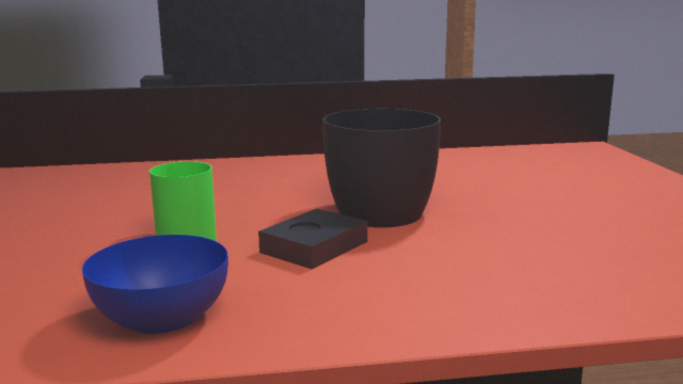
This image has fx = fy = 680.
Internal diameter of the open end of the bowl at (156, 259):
166 mm
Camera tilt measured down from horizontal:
17 degrees
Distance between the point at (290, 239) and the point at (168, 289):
272 mm
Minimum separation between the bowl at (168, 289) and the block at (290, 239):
138 mm
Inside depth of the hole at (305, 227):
4 mm
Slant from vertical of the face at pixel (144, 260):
18 degrees
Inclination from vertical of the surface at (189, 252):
11 degrees
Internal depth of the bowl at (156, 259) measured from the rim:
68 mm
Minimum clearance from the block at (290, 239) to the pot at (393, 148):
38 mm
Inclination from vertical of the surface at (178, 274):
36 degrees
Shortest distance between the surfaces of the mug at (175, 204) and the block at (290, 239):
79 mm
